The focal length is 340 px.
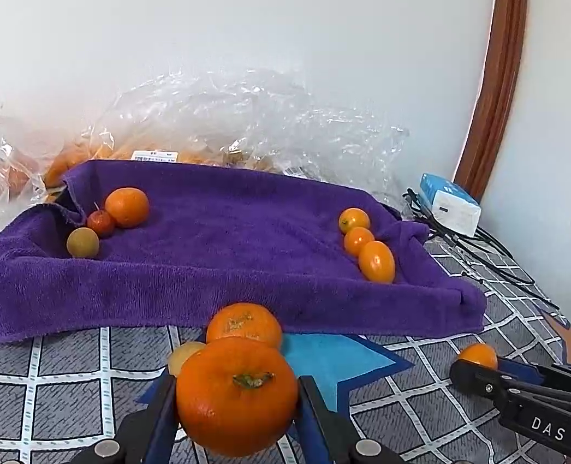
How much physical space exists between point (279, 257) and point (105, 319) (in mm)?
152

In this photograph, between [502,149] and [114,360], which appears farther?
[502,149]

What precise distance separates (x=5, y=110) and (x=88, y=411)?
0.473 meters

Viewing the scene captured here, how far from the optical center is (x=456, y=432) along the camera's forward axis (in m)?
0.161

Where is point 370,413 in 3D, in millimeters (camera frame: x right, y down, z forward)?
(51, 99, 165)

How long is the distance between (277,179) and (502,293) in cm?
31.2

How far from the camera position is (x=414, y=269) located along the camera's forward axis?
0.971ft

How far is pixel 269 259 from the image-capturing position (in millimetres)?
273

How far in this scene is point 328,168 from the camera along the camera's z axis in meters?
0.462

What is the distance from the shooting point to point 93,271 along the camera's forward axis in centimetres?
15.8

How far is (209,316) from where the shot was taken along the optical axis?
0.187 meters

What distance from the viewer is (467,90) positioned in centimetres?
60.7

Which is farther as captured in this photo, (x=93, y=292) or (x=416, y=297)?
(x=416, y=297)

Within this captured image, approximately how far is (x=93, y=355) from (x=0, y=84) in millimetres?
458

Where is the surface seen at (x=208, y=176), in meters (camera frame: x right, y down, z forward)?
(-0.082, -0.062, 0.355)

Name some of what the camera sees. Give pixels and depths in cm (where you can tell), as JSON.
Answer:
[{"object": "purple towel", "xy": [220, 253], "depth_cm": 26.3}, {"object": "large mandarin", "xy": [237, 395], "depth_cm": 8.6}, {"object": "green fruit", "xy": [83, 243], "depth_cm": 20.5}, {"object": "yellowish fruit", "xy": [184, 355]}]

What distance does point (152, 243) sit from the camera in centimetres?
25.2

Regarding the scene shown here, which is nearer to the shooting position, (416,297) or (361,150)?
(416,297)
